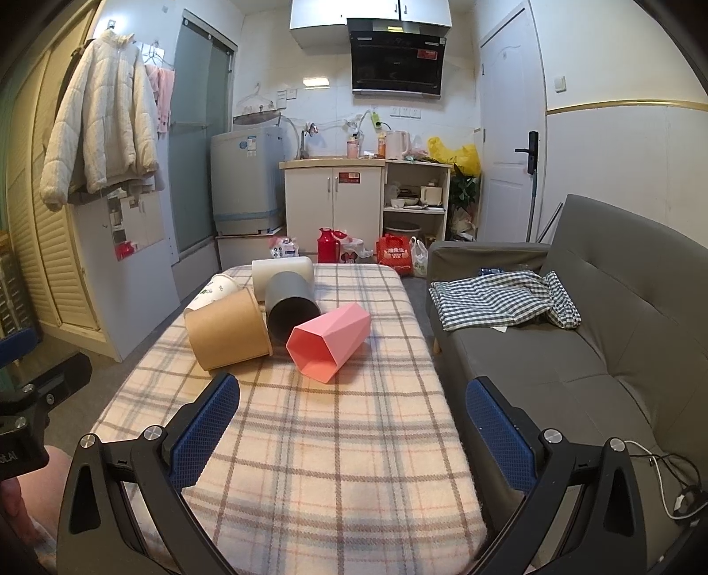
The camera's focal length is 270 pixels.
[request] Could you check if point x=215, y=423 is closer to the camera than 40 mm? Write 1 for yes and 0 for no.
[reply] 0
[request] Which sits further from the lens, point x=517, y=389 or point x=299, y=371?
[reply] point x=517, y=389
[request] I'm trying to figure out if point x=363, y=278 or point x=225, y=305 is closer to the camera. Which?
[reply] point x=225, y=305
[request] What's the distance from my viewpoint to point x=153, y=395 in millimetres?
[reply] 242 mm
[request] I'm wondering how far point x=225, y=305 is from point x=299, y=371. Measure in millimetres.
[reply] 114 mm
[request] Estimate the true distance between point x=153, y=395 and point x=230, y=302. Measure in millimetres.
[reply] 153 mm
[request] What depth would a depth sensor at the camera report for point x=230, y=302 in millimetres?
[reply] 287 mm
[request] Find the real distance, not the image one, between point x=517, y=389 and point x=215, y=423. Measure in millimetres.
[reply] 625 mm
